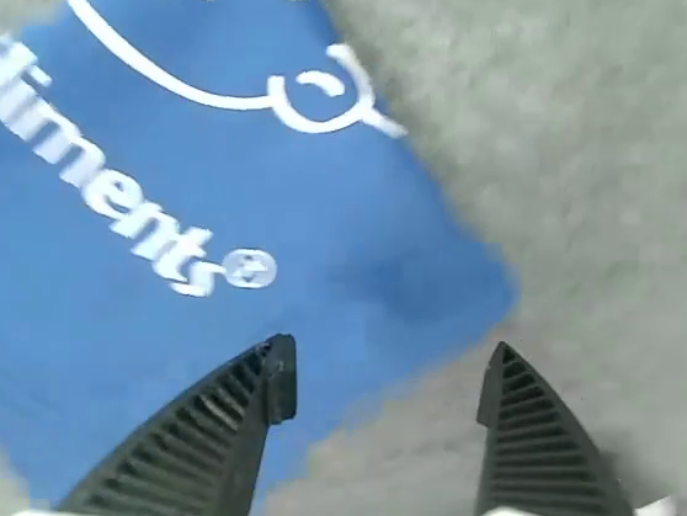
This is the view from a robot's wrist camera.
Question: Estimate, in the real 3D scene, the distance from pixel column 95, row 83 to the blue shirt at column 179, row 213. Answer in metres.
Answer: 0.047 metres

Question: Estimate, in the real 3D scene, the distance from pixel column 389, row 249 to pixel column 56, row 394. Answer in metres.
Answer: 0.127 metres

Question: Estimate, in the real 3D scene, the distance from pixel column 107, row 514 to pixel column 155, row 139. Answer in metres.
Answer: 0.129 metres

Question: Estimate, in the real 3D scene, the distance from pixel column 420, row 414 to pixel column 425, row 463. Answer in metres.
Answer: 0.021 metres

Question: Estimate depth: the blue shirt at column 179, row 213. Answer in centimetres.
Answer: 18.5 centimetres

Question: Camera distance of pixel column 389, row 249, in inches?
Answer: 7.8 inches

